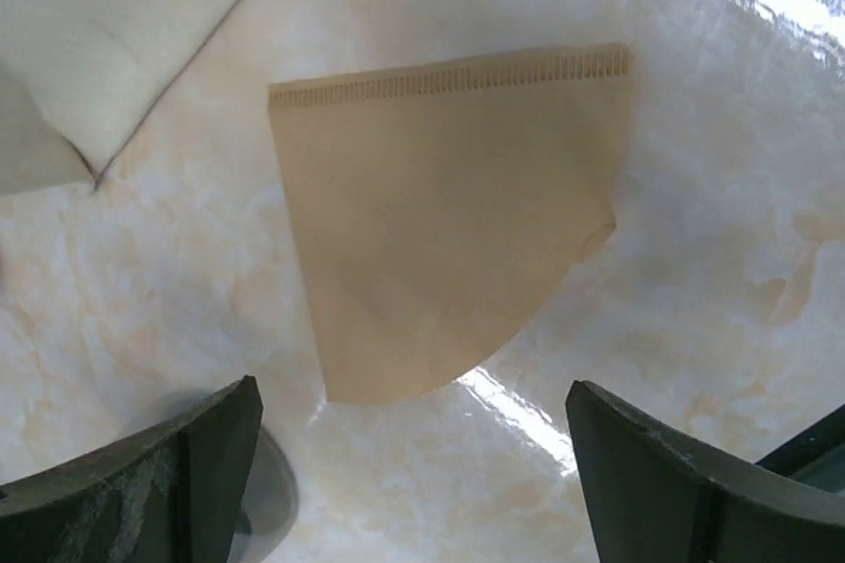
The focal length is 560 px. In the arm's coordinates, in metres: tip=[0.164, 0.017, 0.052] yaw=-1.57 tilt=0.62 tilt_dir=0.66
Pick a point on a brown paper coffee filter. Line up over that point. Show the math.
Brown paper coffee filter: pixel (448, 185)
Spot straight below the gripper: (473, 325)
Offset right in the image: about -0.010 m
Offset up in the image: about 0.047 m
Image right, in the arm's axes = (cos(yaw), sin(yaw)) = (cos(-1.57), sin(-1.57)) = (0.001, -1.000)
Image up, in the arm's axes = (-sin(yaw), cos(yaw)) = (1.000, 0.001)
Move = offset right * image right + offset up * image up = -0.010 * (0.001, -1.000) + 0.047 * (1.000, 0.001) = (0.047, 0.010) m
Target = tip + move = (0.164, 0.017) + (0.047, 0.010) = (0.211, 0.027) m
Length of the move = sqrt(0.047^2 + 0.010^2) = 0.048 m
Lined up to begin with (within 0.02 m)? 0.048 >= 0.02, so no
